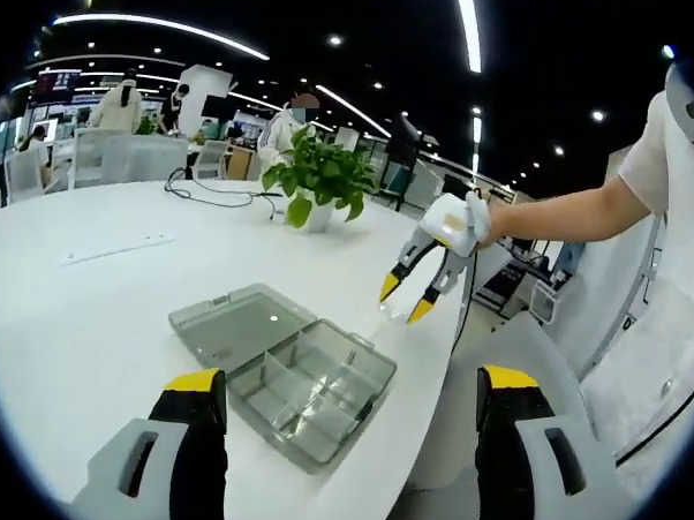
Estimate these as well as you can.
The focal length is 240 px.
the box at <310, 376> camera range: 26.3 cm
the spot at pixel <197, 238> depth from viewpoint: 46.6 cm
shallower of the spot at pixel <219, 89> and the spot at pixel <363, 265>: The spot at pixel <363, 265>
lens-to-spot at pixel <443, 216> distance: 26.2 cm
